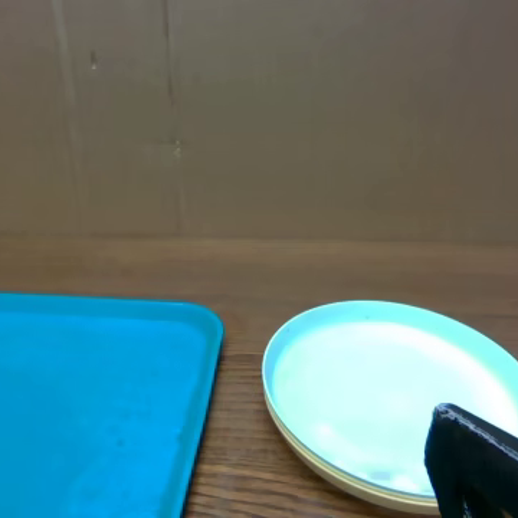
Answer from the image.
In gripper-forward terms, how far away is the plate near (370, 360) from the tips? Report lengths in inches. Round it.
9 inches along the approach axis.
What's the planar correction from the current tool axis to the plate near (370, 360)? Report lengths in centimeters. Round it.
Shift 14 centimeters to the right and 16 centimeters down.
